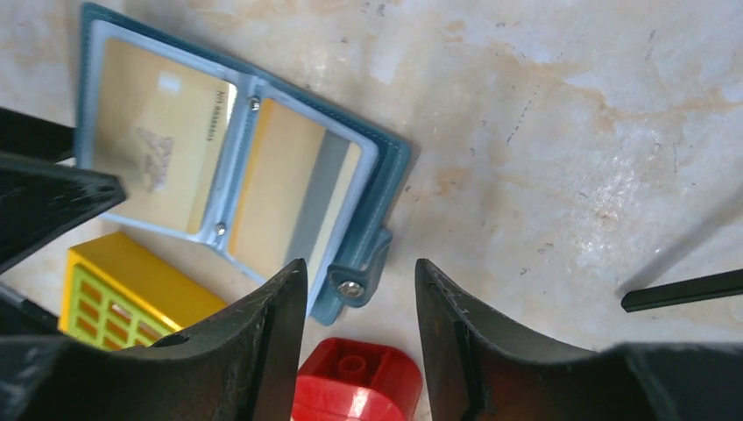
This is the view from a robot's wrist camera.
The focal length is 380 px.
What would a ruler say the card holder is, lengthwise? Use inches.
Answer: 6.0
What's the distance between the card holder at [258, 173] and the tan-yellow card at [163, 101]? Use inches.
Answer: 2.1
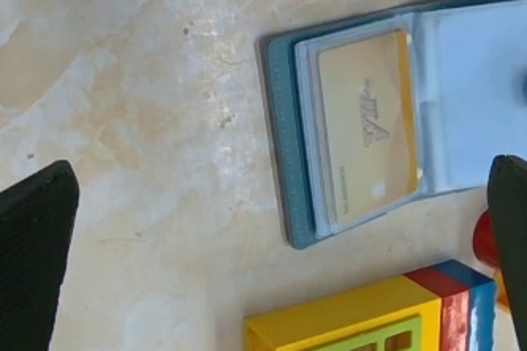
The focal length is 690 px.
What would a ruler say the tan-yellow card is, lengthwise? Use inches.
Answer: 3.3
